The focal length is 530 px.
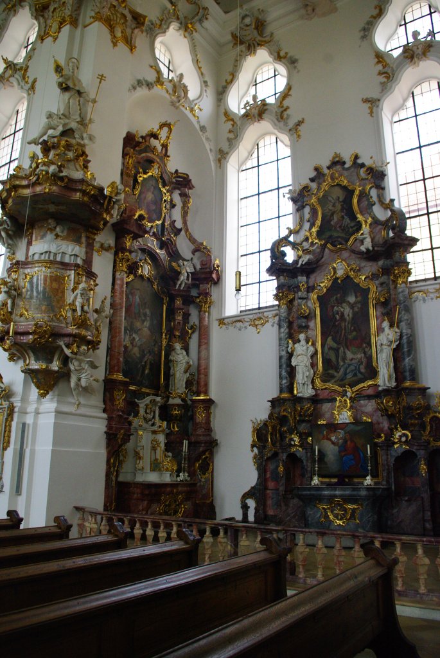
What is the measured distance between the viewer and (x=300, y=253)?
12594mm

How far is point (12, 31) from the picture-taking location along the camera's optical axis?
13.8m

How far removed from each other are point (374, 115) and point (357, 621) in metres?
12.2

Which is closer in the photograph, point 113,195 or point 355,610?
point 355,610

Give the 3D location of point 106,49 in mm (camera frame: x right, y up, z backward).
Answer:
(-2429, 5964, -11258)

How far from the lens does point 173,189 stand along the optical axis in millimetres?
13836

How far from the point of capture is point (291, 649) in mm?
2365

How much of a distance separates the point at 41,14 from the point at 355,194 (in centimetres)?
818

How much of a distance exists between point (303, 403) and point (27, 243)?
649 centimetres

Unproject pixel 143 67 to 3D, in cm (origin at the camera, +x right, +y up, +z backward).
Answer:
(-188, 644, -1295)

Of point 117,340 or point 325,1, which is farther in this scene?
point 325,1

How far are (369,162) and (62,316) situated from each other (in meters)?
8.12

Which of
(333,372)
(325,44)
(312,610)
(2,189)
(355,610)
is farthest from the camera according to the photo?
(325,44)

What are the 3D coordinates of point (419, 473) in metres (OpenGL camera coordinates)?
(3.79, -2.73, -9.99)

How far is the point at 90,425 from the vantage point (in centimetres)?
948

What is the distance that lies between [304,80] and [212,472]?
10.6 metres

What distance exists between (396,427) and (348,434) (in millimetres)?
1012

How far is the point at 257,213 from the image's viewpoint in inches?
586

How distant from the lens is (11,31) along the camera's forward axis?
13.8 m

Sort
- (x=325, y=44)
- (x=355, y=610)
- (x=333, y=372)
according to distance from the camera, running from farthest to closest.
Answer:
(x=325, y=44)
(x=333, y=372)
(x=355, y=610)

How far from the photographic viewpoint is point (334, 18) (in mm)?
14117

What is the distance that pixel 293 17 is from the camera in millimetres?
14758

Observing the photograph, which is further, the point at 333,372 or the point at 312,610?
the point at 333,372
